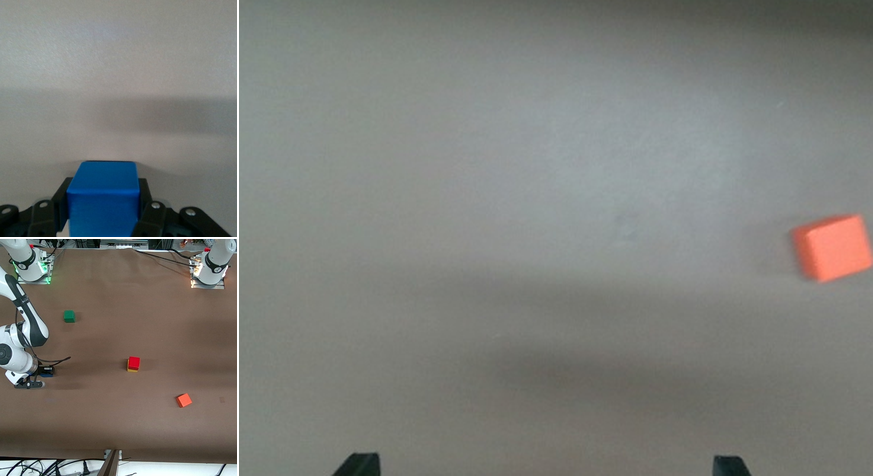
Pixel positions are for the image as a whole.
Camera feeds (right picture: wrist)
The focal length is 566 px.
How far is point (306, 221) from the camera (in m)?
0.59
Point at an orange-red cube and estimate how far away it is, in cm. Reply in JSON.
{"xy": [832, 250], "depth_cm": 51.2}
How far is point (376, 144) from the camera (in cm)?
57.7
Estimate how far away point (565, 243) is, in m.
0.57
